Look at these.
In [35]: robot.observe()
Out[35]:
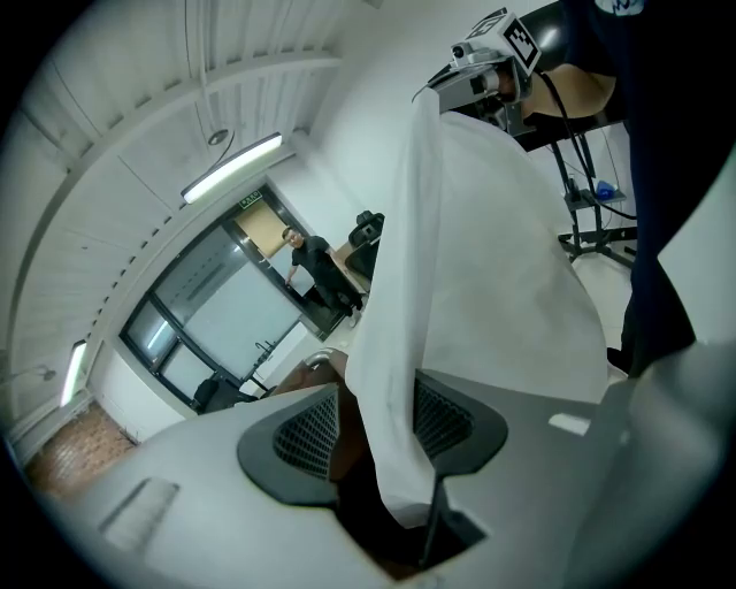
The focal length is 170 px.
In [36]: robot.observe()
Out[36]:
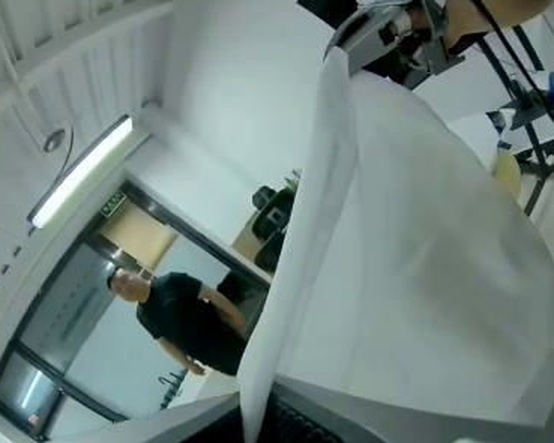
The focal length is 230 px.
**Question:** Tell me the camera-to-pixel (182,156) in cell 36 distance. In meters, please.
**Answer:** 2.81 m from the camera.

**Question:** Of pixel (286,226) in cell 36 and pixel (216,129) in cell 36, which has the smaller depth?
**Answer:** Closer: pixel (286,226) in cell 36

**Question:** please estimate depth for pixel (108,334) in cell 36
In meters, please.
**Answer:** 2.01 m, roughly.

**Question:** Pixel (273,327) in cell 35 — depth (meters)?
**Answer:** 2.53 m or so.

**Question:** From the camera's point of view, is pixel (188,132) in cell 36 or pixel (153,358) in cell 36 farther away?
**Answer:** Pixel (188,132) in cell 36 lies farther out.

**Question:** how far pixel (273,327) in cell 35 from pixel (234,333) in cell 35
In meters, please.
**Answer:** I get 0.63 m.

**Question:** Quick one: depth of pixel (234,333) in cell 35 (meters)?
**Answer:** Maybe 2.23 m.

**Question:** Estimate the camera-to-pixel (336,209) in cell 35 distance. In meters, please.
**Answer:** That's 2.68 m.

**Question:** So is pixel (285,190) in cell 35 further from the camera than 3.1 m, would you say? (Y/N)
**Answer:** N

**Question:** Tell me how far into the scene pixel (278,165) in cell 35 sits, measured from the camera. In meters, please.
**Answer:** 2.20 m from the camera.

